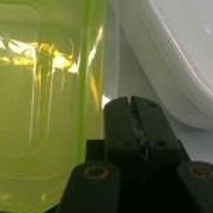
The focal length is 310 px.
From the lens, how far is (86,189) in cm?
6.6

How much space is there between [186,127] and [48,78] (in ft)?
0.254

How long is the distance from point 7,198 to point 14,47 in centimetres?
7.7

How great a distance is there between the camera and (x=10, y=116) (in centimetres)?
15.4

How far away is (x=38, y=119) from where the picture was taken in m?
0.155

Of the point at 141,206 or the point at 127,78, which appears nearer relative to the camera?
the point at 141,206

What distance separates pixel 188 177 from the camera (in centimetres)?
7.0

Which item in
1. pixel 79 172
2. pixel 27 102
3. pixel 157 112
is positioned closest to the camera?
pixel 79 172

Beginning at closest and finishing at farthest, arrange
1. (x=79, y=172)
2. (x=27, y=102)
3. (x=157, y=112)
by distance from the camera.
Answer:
(x=79, y=172)
(x=157, y=112)
(x=27, y=102)

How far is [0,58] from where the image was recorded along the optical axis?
0.161m

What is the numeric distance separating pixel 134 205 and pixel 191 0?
0.133m

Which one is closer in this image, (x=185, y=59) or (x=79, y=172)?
(x=79, y=172)

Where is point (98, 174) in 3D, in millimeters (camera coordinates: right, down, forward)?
(-2, 16, 73)

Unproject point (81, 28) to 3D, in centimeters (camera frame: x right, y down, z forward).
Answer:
(-1.4, -4.2, 16.4)

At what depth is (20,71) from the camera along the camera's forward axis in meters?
0.160

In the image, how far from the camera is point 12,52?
162 millimetres

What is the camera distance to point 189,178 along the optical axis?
69 mm

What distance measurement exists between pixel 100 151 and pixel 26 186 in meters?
0.074

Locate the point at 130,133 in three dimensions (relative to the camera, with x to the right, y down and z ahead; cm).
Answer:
(0.7, 0.7, 8.6)

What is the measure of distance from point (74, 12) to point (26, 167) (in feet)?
0.278

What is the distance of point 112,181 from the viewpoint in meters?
0.069

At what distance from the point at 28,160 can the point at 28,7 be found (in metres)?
0.081

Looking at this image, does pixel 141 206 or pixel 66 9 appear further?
pixel 66 9
